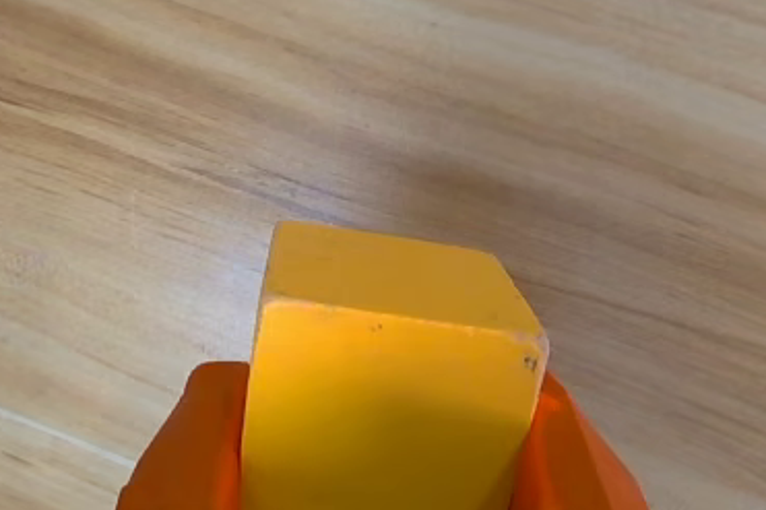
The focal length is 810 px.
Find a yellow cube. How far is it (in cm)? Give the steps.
Location: (399, 349)
Opposite edges: (251, 381), (529, 420)
Apparent span = √((529 − 251)² + (420 − 381)²) = 281 px
Physical span ≈ 4.1 cm
Depth = focal length × physical span ÷ apparent span = 810 × 4.1 ÷ 281 = 11.8 cm
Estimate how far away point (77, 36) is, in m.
0.238
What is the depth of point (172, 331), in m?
0.253
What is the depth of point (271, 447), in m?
0.122
